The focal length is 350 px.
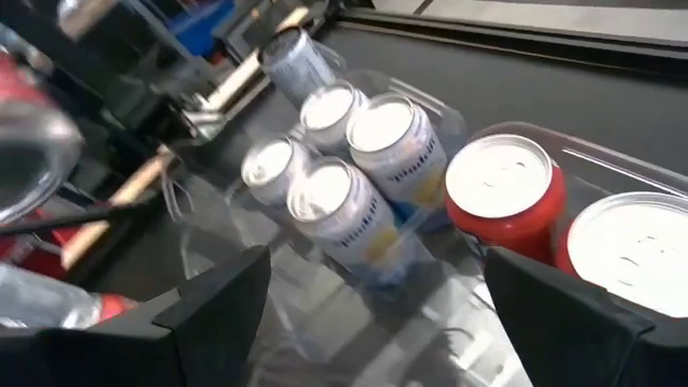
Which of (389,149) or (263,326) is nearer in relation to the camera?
(389,149)

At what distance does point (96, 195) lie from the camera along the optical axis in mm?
2562

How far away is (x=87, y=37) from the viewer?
8.074 ft

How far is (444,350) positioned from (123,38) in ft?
10.435

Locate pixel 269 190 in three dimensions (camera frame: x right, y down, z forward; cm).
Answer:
(-6.6, -0.4, 29.9)

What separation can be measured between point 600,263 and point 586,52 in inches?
11.87

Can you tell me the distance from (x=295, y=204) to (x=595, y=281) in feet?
0.614

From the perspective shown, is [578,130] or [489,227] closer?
[489,227]

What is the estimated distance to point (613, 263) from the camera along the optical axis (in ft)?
0.470

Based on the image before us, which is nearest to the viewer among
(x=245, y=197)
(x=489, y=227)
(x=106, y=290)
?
(x=489, y=227)

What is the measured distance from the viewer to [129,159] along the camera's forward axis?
8.736ft

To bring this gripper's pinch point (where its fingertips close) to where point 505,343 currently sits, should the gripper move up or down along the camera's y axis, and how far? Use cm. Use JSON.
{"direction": "down", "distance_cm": 9.2}

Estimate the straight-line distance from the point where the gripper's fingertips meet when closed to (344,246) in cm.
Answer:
15.0

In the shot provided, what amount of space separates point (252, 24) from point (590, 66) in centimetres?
218.1

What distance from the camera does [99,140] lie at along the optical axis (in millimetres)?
2488

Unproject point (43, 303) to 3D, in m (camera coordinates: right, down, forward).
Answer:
(-0.391, 0.140, 0.445)

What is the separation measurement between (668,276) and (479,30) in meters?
0.396

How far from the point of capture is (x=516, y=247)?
190mm

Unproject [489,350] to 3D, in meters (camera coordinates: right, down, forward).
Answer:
(0.109, 0.117, 0.259)

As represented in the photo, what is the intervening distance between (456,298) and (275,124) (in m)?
0.416

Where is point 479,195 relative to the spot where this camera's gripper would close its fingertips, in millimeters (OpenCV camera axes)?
(63, -19, 81)

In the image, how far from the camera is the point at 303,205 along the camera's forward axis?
25.6cm

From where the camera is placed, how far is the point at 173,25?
2.580 m

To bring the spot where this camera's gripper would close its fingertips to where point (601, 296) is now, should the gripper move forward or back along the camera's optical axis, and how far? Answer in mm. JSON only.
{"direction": "back", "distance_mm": 38}

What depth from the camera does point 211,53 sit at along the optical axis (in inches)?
103.53

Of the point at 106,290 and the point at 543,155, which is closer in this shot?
the point at 543,155

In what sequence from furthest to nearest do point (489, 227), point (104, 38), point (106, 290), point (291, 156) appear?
point (104, 38), point (106, 290), point (291, 156), point (489, 227)
